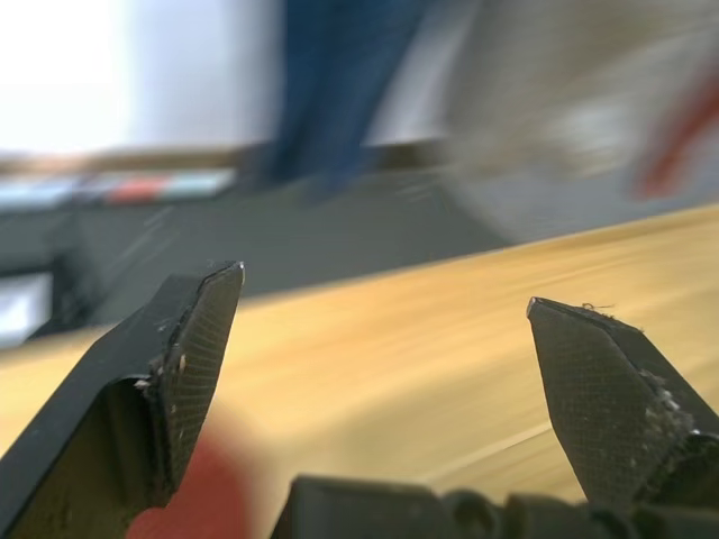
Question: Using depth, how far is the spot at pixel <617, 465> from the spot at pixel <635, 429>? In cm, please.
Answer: About 0.8 centimeters.

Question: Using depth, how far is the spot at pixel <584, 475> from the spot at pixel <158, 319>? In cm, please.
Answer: About 7.7 centimeters.

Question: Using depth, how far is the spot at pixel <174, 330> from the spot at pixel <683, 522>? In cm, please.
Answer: About 7.0 centimeters.

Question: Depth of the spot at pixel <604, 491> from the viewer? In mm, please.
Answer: About 72 millimeters.

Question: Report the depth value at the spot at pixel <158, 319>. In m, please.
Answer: About 0.069 meters.

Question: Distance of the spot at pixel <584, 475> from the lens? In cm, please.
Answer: About 7.8 centimeters.

